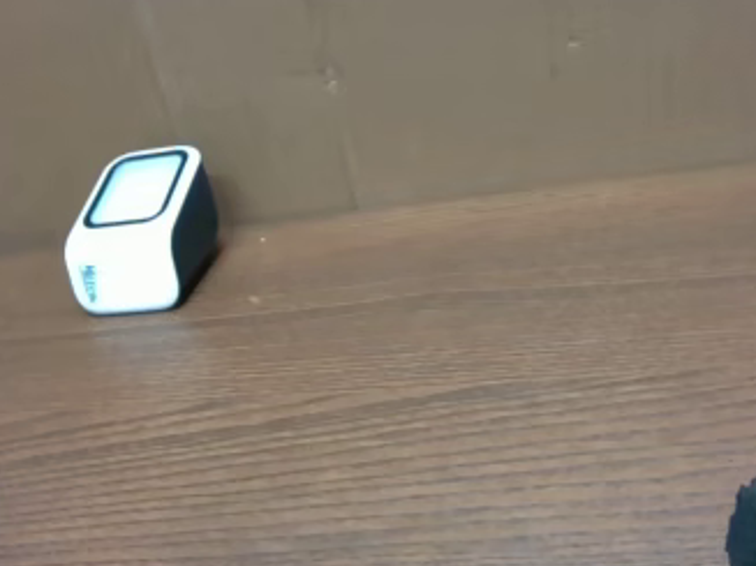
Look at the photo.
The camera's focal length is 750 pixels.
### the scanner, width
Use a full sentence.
A grasp on the scanner requires a jaw opening of about 0.118 m.

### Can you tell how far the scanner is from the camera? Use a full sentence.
The picture puts the scanner at a depth of 0.551 m.

